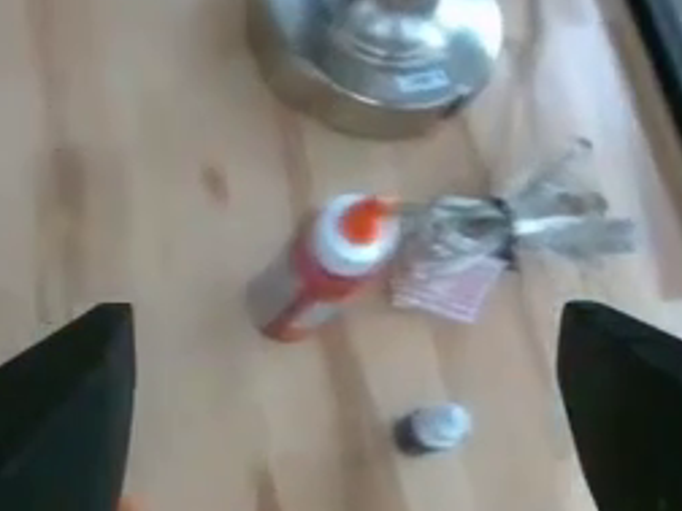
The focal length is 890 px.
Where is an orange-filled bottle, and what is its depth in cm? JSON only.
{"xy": [334, 258], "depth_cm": 31.6}
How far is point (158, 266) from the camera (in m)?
0.391
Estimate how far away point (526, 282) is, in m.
0.441
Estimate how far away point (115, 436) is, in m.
0.095
